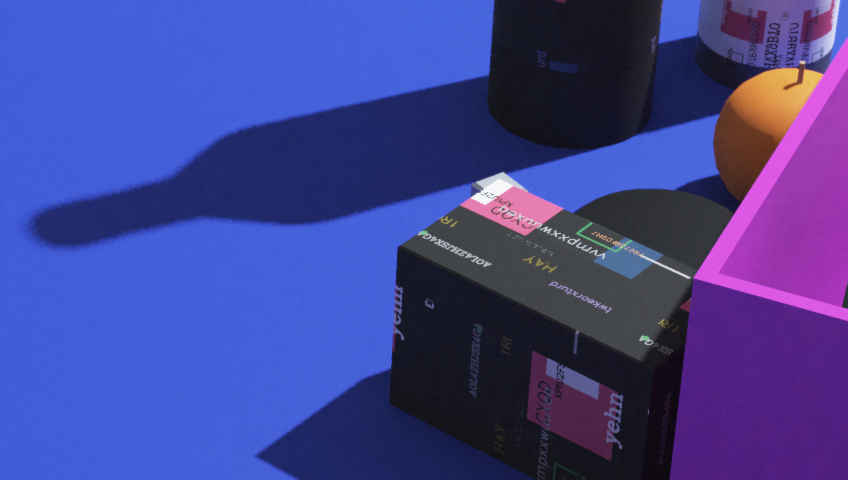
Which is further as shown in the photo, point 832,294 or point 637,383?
point 832,294

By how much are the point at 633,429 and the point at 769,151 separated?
8.33 inches

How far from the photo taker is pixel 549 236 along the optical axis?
3.897 feet

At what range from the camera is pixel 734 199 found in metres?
1.358

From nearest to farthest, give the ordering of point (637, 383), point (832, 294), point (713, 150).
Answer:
point (637, 383) → point (832, 294) → point (713, 150)

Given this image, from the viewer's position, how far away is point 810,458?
1.024m

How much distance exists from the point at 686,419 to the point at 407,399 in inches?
7.89

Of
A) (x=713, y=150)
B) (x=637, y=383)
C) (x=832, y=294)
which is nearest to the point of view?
(x=637, y=383)

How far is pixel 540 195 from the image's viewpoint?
53.26 inches

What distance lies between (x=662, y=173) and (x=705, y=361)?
1.178ft

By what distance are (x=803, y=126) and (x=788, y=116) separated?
222 mm

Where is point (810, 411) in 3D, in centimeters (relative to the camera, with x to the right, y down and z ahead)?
(12.8, 5.7, 101.4)

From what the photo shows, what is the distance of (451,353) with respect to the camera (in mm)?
1185

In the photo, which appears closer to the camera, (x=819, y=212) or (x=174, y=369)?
(x=819, y=212)

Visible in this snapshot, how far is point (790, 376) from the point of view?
3.313ft

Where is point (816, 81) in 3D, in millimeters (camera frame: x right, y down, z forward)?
(169, -68, 1324)

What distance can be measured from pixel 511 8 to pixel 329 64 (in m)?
0.113

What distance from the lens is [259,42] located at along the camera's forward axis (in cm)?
145.1

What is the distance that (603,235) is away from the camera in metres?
1.190

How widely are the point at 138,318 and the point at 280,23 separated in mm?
250

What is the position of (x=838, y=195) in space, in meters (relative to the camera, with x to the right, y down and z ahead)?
(0.158, -0.017, 1.172)

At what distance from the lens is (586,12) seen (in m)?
1.346

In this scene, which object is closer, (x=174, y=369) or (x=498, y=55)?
(x=174, y=369)
